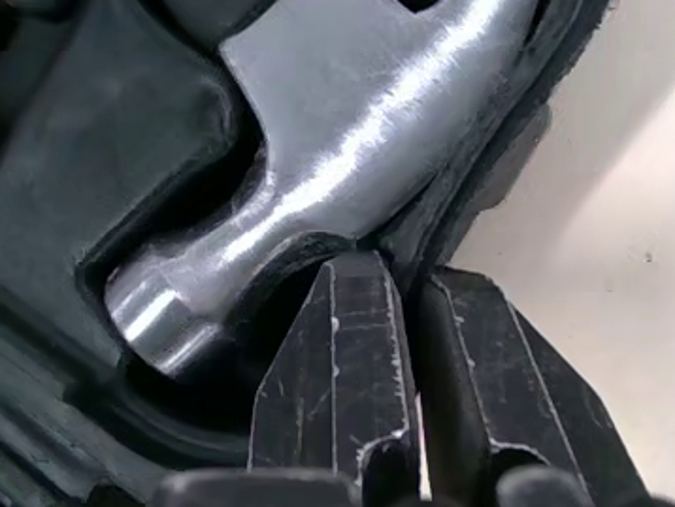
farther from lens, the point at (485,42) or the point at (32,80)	point at (32,80)
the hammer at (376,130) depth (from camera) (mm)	101
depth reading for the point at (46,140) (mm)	120
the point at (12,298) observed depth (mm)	121
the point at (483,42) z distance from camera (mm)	100
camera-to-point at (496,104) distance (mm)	103
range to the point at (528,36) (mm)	104
